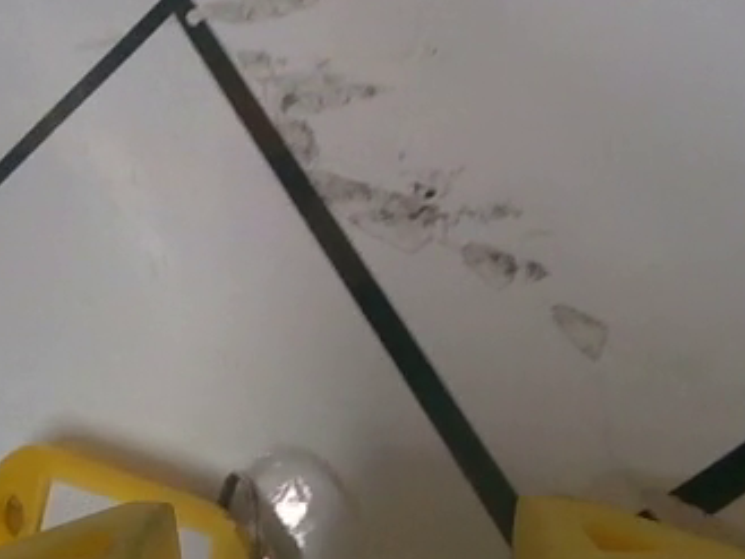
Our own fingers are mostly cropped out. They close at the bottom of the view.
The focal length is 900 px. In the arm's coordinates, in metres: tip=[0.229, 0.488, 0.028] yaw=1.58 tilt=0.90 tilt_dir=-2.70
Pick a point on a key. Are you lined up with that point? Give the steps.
Key: pixel (16, 492)
Spot straight below the gripper: (395, 541)
Error right in the image ≈ -0.056 m
Error up in the image ≈ 0.007 m
Image right, in the arm's axes = (cos(yaw), sin(yaw)) = (cos(1.58), sin(1.58)) = (-0.009, 1.000)
Image up, in the arm's axes = (-sin(yaw), cos(yaw)) = (-1.000, -0.009)
Move = error right × image right + error up × image up = -0.056 × (-0.009, 1.000) + 0.007 × (-1.000, -0.009) = (-0.006, -0.056) m
Target = tip + move = (0.229, 0.488) + (-0.006, -0.056) = (0.223, 0.432) m
Distance to move = √((-0.006)² + (-0.056)²) = 0.056 m
Lined up (within 0.02 m)? 0.056 ≥ 0.02, so no
